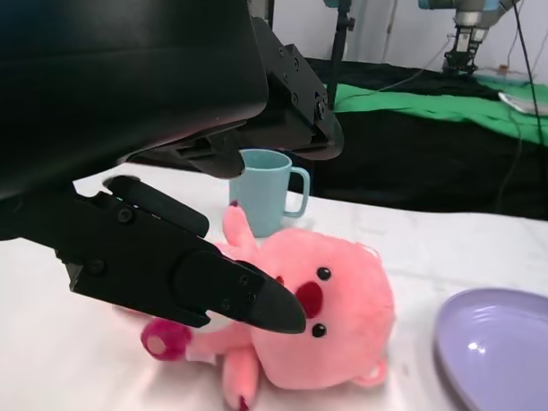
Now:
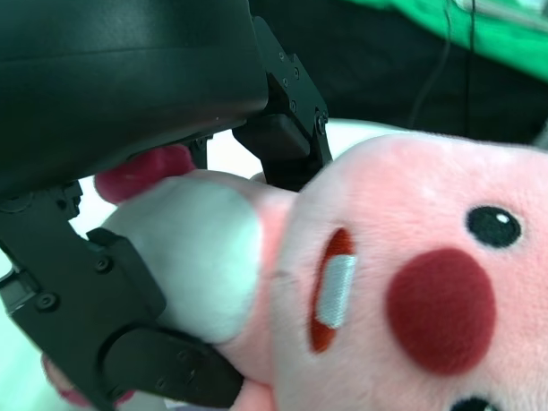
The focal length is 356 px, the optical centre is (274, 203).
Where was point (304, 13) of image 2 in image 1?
[395, 132]
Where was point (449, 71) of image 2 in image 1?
[526, 163]
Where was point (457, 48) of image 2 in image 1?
[529, 145]
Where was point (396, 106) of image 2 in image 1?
[481, 195]
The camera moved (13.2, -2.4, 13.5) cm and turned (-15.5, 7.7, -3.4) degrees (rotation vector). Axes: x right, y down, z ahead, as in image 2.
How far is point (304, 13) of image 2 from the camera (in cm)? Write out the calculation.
In image 1: (395, 132)
Lens distortion: small
Without the rotation = (395, 132) rotated by (15.5, -7.7, 3.4) degrees = (359, 35)
Disparity in x = 359 - 304 = 55 px
Pixels from centre = 359 - 274 = 85 px
Depth = (focal length * move right - pixels from centre * move ahead) / disparity = (356 * 13.2 - 85 * 13.5) / 55 = (4699.2 - 1147.5) / 55 = 3551.7 / 55 = 64.6 cm
